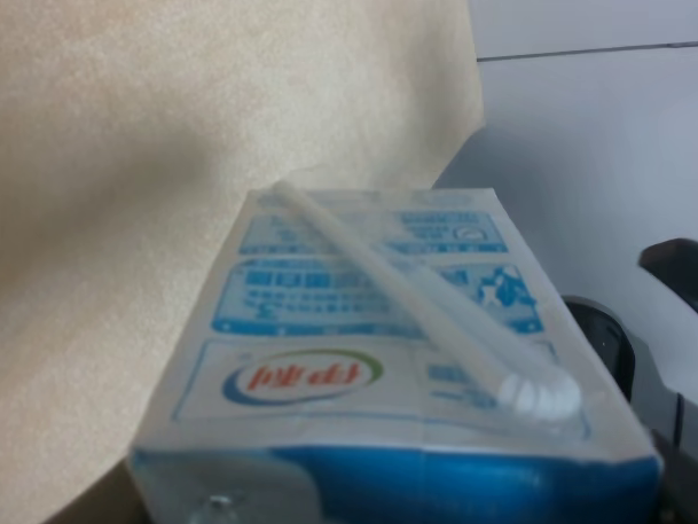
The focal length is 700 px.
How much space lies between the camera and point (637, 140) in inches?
25.18

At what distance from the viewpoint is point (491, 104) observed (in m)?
0.68

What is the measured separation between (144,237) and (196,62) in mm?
94

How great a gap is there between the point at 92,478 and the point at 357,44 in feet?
1.04

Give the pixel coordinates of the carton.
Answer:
[377,368]

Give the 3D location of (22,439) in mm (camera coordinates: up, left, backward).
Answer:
(-75, 137, -297)

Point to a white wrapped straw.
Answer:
[424,297]

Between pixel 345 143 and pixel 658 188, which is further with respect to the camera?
pixel 658 188

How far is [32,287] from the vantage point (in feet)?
0.96

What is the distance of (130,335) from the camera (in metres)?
0.34

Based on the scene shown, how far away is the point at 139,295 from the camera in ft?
1.11

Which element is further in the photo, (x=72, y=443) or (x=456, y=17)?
(x=456, y=17)

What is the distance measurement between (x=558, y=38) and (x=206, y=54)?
0.37 m

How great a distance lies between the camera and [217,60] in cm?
36.9

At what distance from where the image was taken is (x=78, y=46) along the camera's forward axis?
0.30 metres

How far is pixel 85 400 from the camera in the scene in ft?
1.05

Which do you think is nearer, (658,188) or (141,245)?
(141,245)

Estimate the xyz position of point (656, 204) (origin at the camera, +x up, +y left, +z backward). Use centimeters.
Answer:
(5.5, -29.5, -67.2)

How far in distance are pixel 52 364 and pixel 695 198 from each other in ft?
1.89
